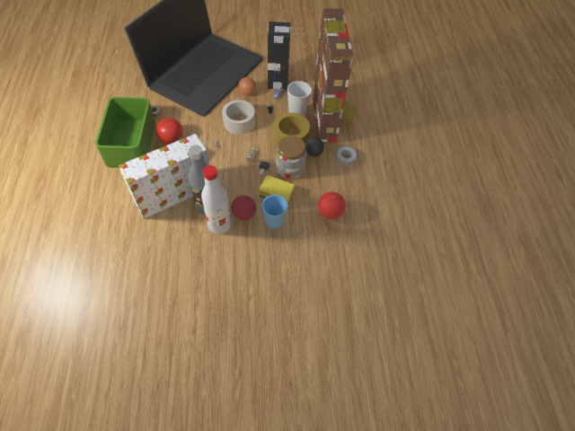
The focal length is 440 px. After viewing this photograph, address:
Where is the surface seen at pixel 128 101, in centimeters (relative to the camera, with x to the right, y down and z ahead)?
(-46.4, -33.3, 128.9)

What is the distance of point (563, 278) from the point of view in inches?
44.44

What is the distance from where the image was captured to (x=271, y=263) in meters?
1.118

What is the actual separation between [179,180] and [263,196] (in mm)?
230

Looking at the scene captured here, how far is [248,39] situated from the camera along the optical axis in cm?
158.4

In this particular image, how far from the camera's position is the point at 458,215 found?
3.995 ft

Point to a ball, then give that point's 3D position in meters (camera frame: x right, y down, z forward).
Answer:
(314, 146), at (0.078, -0.196, 1.263)

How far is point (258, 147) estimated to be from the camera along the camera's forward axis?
1.318 metres

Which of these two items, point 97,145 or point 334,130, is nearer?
point 97,145

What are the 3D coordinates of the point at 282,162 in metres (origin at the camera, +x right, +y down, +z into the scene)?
(-0.014, -0.143, 1.206)

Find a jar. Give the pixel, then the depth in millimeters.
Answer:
(290, 157), 1180 millimeters

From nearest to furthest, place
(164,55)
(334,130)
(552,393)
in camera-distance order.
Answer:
(552,393) → (334,130) → (164,55)

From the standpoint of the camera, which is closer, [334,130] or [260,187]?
[260,187]

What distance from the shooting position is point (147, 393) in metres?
0.944

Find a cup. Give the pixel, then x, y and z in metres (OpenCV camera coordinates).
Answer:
[274,208], at (-0.035, -0.018, 1.176)

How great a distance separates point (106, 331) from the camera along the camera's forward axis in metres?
1.011

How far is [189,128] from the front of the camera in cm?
134.7

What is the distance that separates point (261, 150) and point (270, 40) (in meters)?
0.320

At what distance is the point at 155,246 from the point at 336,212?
47.0 centimetres

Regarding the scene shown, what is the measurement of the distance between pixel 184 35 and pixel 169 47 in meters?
0.076
